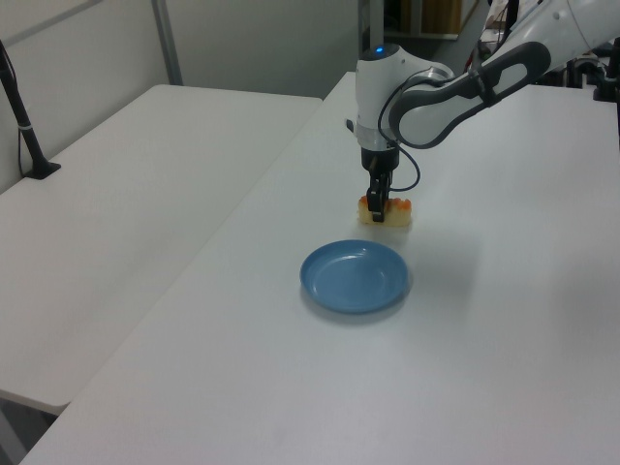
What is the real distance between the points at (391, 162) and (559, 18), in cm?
38.2
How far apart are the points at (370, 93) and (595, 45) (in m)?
0.353
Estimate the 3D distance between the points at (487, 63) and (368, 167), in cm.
31.7
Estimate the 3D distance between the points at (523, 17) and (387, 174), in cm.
39.5
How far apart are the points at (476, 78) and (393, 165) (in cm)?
27.4
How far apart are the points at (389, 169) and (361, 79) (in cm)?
19.0
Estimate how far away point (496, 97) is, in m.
0.906
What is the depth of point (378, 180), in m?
1.148
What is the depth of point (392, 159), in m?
1.122
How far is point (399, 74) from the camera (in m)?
1.012
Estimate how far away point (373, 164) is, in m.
1.126
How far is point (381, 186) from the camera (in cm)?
115.3
